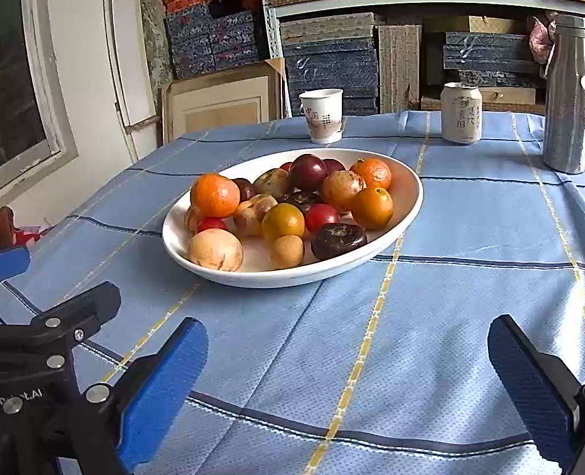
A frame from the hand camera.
- Camera distance of the spot at (x=307, y=231)? Roughly is fine.
- ~305 millimeters.
- Which is more close to camera, the spot at (x=560, y=388) or the spot at (x=492, y=381)?
- The spot at (x=560, y=388).
- Is the camera closer to the spot at (x=146, y=92) than to the spot at (x=371, y=405)? Answer yes or no.
- No.
- depth check: the spot at (x=472, y=161) beyond the spot at (x=164, y=465)? Answer yes or no.
- Yes.
- Based on this photo, what's the distance between the spot at (x=146, y=92) and the spot at (x=307, y=231)? Roughly is fine.
- ~1589 millimeters.
- For the log: distance between the spot at (x=472, y=161) and the spot at (x=371, y=405)? Roughly is fine.
- ~372 millimeters.
